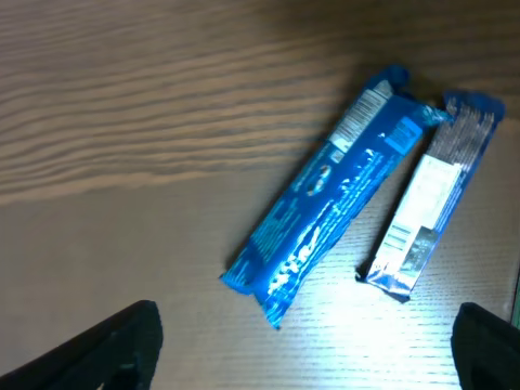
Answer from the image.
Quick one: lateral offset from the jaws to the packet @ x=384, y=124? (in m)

right by 0.045

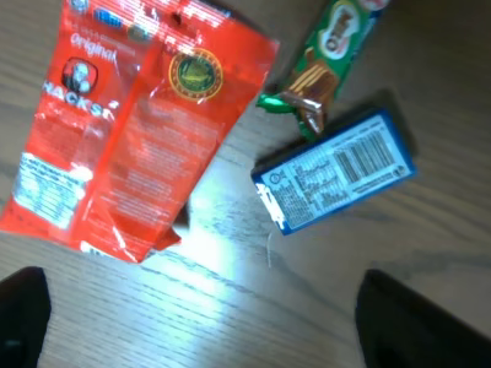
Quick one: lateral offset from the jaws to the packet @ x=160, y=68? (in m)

left by 0.020

